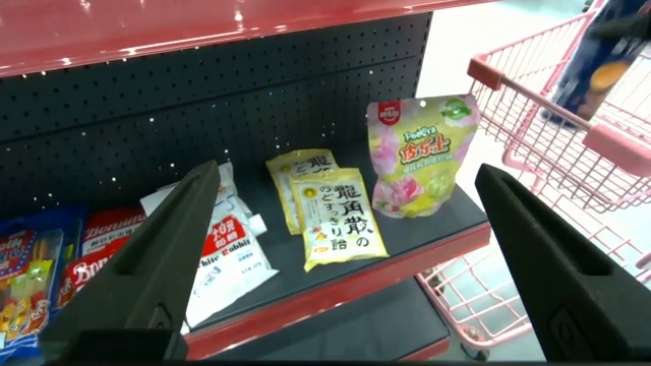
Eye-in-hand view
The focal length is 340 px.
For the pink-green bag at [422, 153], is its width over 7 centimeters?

Yes

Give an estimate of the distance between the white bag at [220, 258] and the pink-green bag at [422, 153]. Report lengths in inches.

13.6 inches

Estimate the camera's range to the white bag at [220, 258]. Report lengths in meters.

0.491 meters

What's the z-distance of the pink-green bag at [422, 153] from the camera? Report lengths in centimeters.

51.7 centimeters

